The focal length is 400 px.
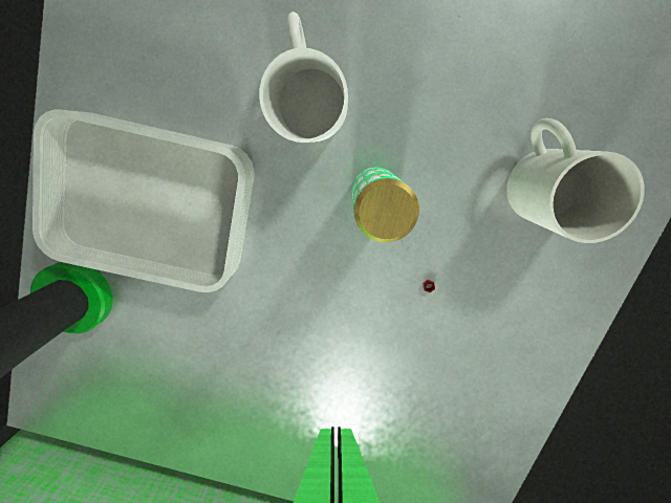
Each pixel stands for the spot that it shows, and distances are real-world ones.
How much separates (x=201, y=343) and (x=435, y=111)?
0.394 m

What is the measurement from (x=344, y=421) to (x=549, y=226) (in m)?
0.355

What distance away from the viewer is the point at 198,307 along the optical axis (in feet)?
1.617

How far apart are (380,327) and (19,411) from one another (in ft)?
1.664

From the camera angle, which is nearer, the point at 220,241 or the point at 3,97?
the point at 220,241

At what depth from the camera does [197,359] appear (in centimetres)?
51.3

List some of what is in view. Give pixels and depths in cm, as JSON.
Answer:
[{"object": "can", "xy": [384, 205], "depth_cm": 31.7}, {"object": "tray", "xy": [138, 199], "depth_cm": 45.4}, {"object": "mug", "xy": [303, 91], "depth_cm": 41.7}, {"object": "nut", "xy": [431, 288], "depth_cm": 47.3}]

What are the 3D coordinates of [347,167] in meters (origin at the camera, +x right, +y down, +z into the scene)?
(0.013, -0.094, 0.441)

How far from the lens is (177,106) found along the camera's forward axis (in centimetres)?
42.8

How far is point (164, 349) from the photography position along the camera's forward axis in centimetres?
51.1

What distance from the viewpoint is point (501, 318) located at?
48.6cm

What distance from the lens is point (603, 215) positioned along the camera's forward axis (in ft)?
1.263

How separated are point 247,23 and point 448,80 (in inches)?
8.43

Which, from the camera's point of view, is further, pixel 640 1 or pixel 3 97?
pixel 3 97

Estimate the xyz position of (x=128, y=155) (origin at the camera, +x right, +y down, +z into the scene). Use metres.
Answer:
(-0.231, -0.107, 0.441)

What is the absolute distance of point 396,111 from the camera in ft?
1.390

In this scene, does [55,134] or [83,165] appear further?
[83,165]

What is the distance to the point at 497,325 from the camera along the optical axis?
1.603ft
